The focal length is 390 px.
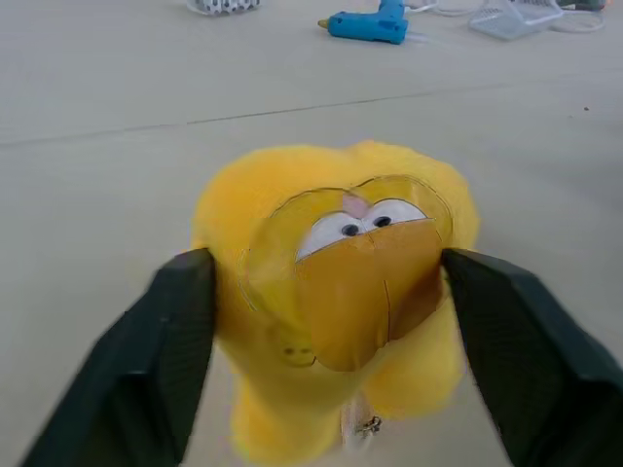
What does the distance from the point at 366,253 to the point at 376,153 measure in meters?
0.04

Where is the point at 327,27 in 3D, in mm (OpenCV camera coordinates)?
(21, -267, 491)

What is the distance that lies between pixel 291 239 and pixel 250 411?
54 millimetres

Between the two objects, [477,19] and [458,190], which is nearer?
[458,190]

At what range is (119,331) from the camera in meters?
0.07

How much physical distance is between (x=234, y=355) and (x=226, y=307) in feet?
0.05

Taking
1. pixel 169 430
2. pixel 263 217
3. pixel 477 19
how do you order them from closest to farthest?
pixel 169 430 → pixel 263 217 → pixel 477 19

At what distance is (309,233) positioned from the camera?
0.292ft

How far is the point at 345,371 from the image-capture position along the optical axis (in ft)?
0.30

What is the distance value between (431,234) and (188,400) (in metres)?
0.07

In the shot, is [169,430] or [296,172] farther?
[296,172]

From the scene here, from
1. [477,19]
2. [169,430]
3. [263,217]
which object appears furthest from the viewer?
[477,19]

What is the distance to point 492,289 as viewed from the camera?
7.9 cm

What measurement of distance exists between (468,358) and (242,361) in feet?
0.18

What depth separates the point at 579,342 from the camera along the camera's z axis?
6.2 cm

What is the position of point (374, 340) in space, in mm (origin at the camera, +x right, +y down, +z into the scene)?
(15, 26, 93)

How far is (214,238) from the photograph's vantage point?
0.10 metres

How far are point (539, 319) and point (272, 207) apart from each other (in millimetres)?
59

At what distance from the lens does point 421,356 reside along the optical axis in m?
0.11

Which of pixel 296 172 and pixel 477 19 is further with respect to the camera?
pixel 477 19

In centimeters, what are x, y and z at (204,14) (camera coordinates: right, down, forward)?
(-14.5, -30.2, 51.8)

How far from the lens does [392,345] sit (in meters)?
0.10

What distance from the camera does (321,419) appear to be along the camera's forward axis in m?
0.11
